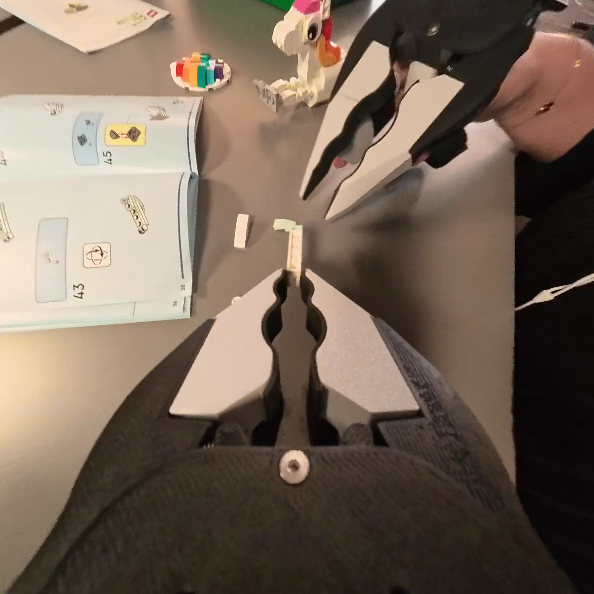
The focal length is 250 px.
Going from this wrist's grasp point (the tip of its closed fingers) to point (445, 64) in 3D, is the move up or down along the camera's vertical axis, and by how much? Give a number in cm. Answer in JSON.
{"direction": "up", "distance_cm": 11.8}

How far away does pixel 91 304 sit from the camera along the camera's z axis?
0.514 feet

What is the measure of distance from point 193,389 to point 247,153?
227 millimetres

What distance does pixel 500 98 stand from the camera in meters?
0.162

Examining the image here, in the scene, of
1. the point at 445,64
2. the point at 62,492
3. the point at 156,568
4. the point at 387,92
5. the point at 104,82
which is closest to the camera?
the point at 156,568

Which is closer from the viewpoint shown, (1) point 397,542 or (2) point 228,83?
(1) point 397,542

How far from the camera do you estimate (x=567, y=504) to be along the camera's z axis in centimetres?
12.0

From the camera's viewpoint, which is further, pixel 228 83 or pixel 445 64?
pixel 228 83

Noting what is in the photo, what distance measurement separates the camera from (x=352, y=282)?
18.2 centimetres

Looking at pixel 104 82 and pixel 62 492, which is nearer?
pixel 62 492

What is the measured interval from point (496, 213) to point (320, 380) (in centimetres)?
24.5

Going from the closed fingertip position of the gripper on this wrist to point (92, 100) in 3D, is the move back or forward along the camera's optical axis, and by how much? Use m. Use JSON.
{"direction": "forward", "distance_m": 0.077}

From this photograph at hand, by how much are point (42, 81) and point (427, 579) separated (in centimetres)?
44.0

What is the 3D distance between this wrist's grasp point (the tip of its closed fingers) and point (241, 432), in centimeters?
10.5

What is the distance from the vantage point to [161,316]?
0.523 ft

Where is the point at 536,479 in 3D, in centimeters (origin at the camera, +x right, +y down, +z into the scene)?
(12.8, 9.7, 13.3)

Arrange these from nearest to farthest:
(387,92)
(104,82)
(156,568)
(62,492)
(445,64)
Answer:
(156,568), (62,492), (445,64), (387,92), (104,82)

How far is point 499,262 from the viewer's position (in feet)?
0.649

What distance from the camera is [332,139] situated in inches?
6.81

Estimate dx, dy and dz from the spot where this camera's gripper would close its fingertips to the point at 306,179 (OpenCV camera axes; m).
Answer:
(0.007, -0.073, 0.034)

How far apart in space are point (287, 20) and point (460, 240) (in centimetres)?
23.0

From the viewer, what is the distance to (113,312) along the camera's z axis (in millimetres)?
157

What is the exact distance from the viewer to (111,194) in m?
0.173

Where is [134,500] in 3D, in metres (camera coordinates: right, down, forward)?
(-0.029, 0.037, 0.045)

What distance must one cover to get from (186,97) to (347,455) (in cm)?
33.8

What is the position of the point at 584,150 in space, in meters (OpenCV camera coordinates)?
(0.226, -0.115, 0.196)
